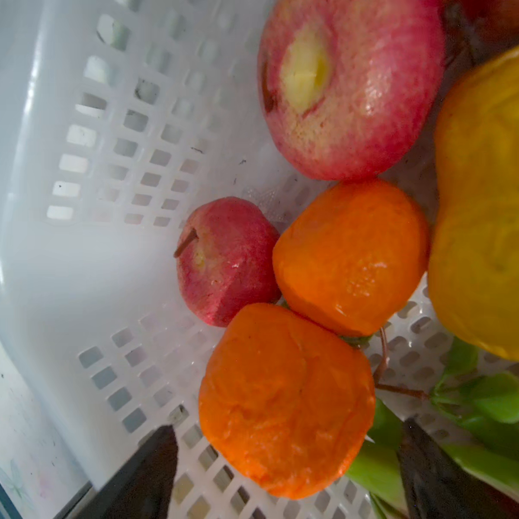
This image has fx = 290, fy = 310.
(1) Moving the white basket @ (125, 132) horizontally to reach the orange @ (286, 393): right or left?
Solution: Right.
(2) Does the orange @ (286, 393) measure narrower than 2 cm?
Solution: No.
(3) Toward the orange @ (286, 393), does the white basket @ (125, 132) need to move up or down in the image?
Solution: Down.
